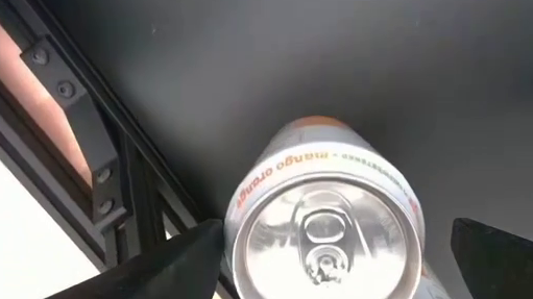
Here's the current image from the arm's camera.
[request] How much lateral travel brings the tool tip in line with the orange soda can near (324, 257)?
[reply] Left: 0.5 cm.
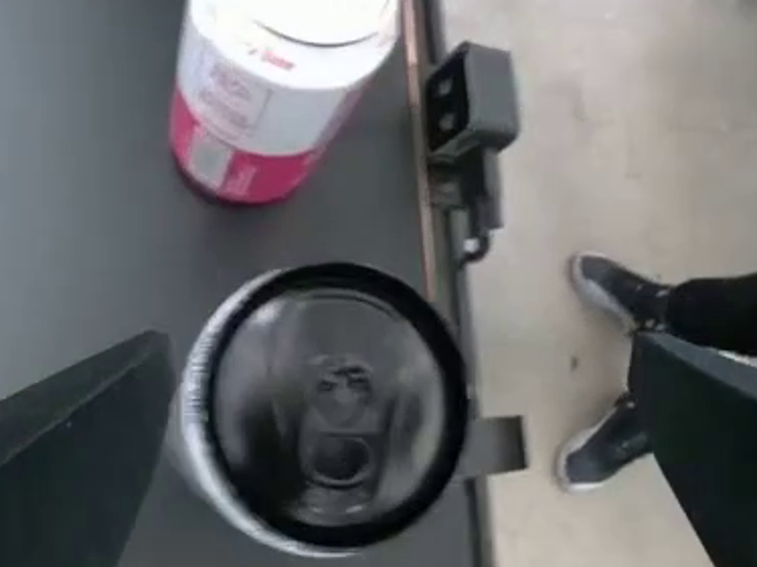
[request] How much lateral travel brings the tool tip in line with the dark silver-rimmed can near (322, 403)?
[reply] Left: 1.5 cm.
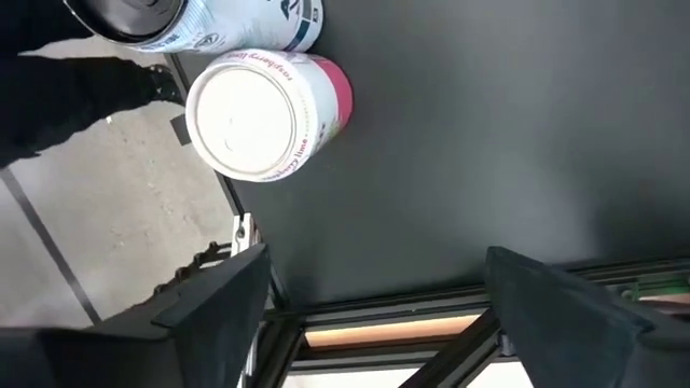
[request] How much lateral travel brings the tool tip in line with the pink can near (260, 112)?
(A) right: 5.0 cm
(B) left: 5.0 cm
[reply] B
